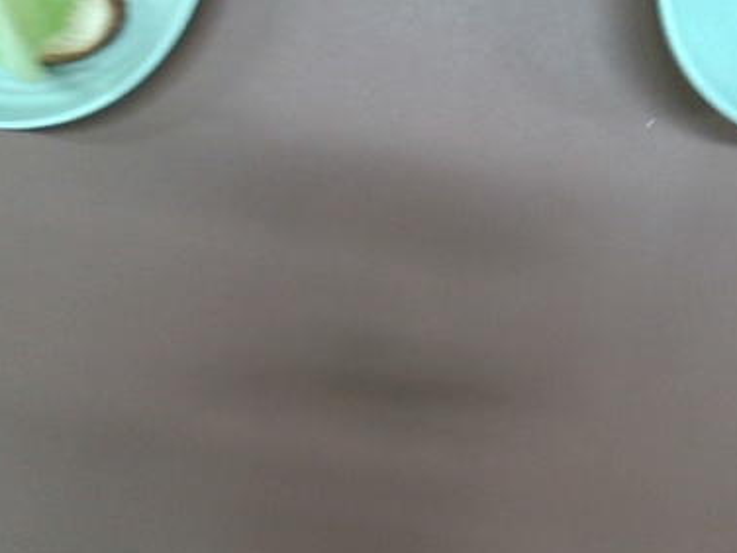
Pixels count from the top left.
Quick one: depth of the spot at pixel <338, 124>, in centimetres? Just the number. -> 36.1
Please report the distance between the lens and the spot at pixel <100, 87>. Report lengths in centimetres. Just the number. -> 35.0
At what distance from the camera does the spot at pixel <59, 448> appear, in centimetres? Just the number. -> 41.5
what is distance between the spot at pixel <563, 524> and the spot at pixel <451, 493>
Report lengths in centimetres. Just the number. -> 6.4
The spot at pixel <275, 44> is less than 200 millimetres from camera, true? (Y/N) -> N
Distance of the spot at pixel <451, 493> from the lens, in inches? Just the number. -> 15.7
